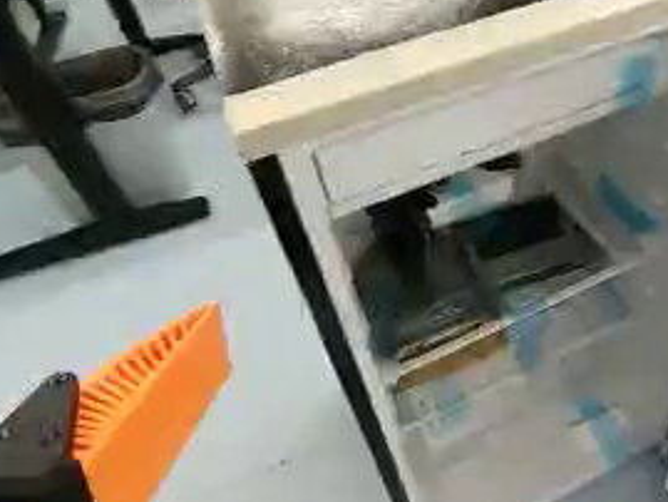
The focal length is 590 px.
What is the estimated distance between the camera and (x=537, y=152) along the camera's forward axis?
0.881m

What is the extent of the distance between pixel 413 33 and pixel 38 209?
1613 mm

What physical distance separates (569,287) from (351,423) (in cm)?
53.7

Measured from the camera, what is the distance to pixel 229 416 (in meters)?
1.183

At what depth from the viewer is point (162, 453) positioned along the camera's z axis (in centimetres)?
16.2

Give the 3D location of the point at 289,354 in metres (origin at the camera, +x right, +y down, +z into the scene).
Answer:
(-0.079, 0.198, 1.244)

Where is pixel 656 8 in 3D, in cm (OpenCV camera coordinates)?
(23.4, -17.7, 38.2)

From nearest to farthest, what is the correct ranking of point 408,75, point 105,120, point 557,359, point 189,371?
point 189,371
point 408,75
point 557,359
point 105,120

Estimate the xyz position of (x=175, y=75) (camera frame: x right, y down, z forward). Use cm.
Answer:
(-55.6, -63.7, 224.3)

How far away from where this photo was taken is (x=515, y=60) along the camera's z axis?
1.251 feet

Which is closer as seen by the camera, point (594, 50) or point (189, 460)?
point (594, 50)

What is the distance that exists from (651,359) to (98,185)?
122.6 centimetres

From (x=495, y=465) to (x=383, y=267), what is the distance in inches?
15.71

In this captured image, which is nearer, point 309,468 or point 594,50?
point 594,50

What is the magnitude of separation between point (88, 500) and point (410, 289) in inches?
25.61

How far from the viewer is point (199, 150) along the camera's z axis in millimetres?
1834

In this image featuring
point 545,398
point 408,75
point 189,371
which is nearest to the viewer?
point 189,371

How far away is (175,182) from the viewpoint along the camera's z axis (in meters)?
1.649

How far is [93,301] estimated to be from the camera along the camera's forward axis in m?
1.486

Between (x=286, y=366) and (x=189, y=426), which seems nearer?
(x=189, y=426)

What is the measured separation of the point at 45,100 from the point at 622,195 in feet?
3.633

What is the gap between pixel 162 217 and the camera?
1593mm

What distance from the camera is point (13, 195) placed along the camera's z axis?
1.883 meters
